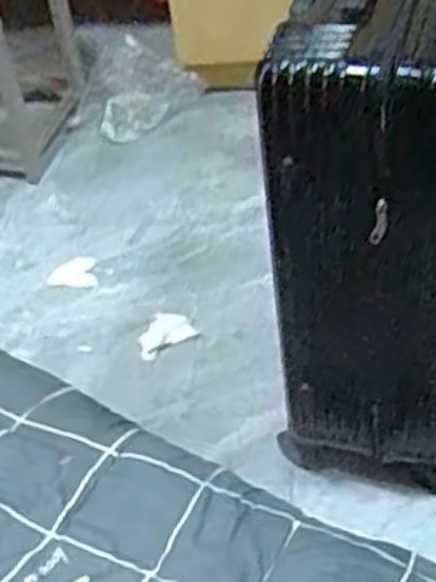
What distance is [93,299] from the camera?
1589 millimetres

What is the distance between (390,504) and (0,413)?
1.873 feet

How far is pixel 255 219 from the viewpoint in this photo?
5.568 feet

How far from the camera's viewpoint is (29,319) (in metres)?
1.563

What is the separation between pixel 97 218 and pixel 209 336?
0.435 meters

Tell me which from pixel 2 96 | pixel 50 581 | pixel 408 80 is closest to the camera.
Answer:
pixel 408 80

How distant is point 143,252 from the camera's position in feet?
5.482

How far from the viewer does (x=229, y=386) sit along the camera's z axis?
55.54 inches

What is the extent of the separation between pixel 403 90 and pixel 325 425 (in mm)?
513

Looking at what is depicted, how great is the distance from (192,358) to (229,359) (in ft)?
0.206

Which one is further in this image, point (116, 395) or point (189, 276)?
point (189, 276)

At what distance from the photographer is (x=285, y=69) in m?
0.920

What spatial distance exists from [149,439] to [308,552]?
11.62 inches

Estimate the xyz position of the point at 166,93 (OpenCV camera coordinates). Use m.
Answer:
(-0.111, -0.424, 2.030)

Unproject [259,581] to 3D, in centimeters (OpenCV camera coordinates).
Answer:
(4.8, 33.8, 101.8)

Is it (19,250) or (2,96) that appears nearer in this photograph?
(19,250)

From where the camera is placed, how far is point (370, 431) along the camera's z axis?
1197 mm

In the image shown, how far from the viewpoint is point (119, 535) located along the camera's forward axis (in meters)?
1.127

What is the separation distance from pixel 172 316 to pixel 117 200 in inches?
15.62

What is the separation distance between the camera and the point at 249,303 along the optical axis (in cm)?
154.3

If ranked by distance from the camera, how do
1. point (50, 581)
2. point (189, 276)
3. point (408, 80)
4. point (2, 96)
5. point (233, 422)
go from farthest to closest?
1. point (2, 96)
2. point (189, 276)
3. point (233, 422)
4. point (50, 581)
5. point (408, 80)

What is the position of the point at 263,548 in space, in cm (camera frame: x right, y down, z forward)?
(5.5, 30.8, 105.2)

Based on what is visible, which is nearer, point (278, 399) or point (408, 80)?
point (408, 80)
